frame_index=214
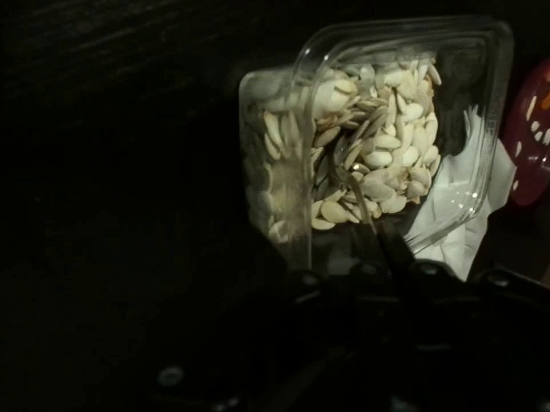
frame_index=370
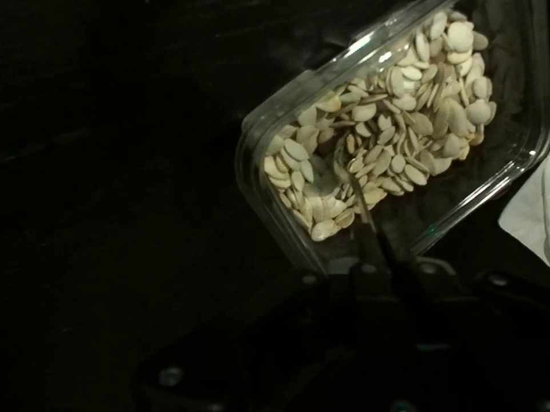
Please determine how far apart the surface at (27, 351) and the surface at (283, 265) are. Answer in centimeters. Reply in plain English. That's roughly 16.8cm.
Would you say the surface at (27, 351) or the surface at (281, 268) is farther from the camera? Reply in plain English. My answer is the surface at (281, 268).
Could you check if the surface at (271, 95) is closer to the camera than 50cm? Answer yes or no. Yes.
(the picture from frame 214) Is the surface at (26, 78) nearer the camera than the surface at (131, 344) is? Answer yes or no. Yes.
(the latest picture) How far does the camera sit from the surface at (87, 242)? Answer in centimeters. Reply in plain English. The camera is 24.6cm from the surface at (87, 242).
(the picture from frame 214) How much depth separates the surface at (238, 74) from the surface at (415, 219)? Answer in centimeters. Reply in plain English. I'd say 15.6cm.
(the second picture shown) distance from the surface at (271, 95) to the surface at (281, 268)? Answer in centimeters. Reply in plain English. I'd say 12.8cm.
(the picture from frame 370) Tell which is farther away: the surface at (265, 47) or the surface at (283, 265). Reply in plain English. The surface at (283, 265) is the farther one.
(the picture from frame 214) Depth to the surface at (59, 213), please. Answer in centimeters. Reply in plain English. Roughly 18.4cm.
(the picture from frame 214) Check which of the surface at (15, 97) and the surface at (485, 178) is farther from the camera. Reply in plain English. The surface at (485, 178) is more distant.
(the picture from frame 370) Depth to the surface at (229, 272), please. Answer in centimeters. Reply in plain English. 29.4cm or so.
